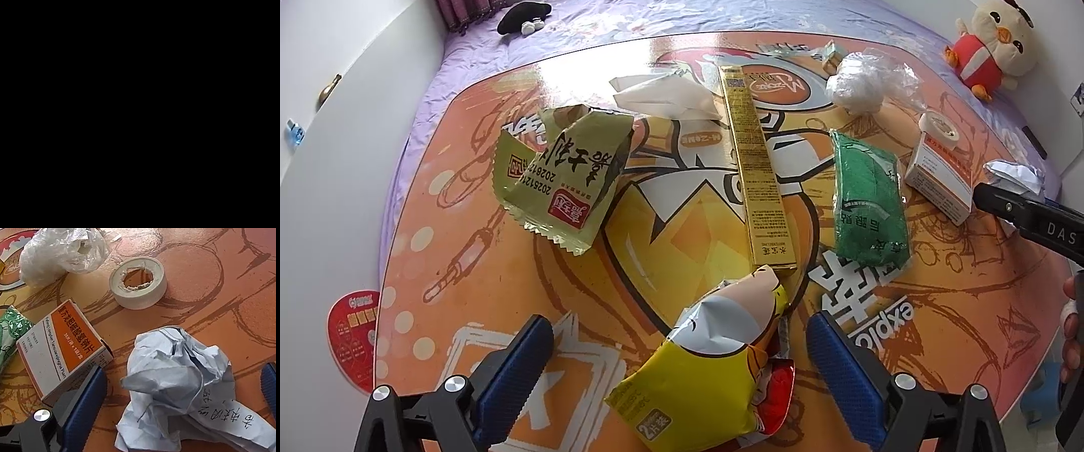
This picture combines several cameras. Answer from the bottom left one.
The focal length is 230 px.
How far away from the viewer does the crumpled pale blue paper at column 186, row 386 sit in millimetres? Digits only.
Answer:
71
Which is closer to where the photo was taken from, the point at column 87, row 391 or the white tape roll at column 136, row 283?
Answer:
point at column 87, row 391
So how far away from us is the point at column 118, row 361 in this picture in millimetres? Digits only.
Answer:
139
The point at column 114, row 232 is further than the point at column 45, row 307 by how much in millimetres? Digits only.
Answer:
27
